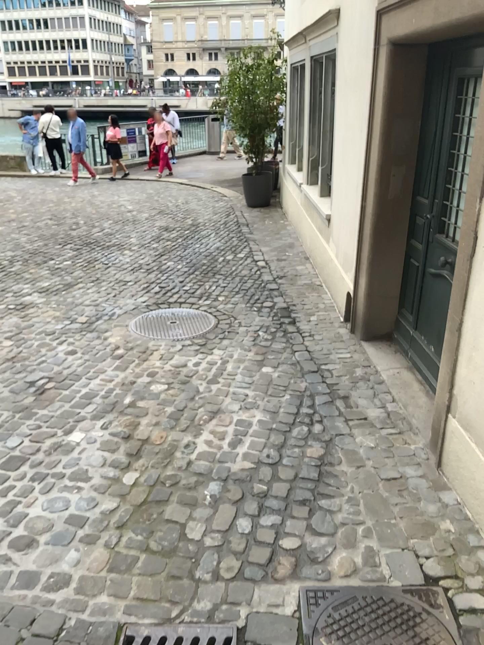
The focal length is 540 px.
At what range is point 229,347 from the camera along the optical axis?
3.92 metres

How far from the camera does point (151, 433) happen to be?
2.88 m

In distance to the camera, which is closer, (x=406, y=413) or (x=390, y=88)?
(x=406, y=413)

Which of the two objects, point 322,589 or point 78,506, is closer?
point 322,589

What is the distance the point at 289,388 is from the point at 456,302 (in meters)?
1.26

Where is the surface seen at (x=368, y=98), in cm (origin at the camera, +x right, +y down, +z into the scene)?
(82, -141, 351)

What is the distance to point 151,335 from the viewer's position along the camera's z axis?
4.13 metres

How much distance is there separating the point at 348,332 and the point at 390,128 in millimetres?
1481

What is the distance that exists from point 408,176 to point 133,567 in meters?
2.89

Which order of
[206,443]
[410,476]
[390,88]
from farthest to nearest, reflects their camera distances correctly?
[390,88], [206,443], [410,476]

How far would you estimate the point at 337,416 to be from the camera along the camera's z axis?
3088 millimetres

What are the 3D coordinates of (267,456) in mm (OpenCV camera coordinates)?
(132, 706, 2719)

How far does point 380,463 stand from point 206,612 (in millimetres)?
1167

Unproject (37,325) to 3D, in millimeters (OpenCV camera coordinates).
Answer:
(-1610, 76, 4297)

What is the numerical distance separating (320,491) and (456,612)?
74 centimetres

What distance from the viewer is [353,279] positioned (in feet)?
12.9

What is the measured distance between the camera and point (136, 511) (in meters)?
2.32

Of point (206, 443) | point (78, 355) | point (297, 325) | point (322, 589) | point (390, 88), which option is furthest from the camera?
point (297, 325)

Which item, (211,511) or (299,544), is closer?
(299,544)

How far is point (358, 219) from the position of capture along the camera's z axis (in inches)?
148

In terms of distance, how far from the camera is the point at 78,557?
6.80 feet

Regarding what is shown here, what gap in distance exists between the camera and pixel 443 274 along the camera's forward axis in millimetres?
3225

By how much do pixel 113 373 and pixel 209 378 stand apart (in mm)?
626
